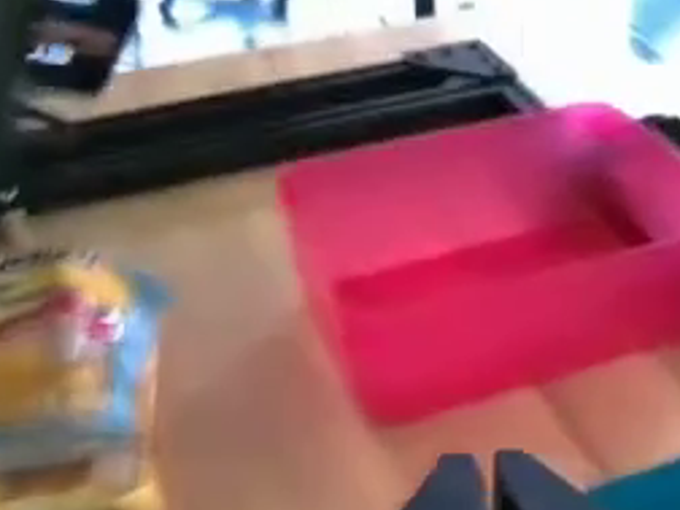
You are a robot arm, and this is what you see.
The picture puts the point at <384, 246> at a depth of 46.0 centimeters.
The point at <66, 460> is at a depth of 31.8 centimeters.
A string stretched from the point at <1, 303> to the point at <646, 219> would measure 30.4 centimeters.
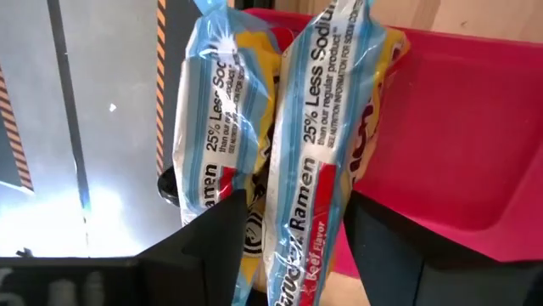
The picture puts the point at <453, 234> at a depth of 19.0 centimeters.
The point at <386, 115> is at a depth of 17.6 centimeters.
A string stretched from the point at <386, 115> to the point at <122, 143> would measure 22.9 centimeters.
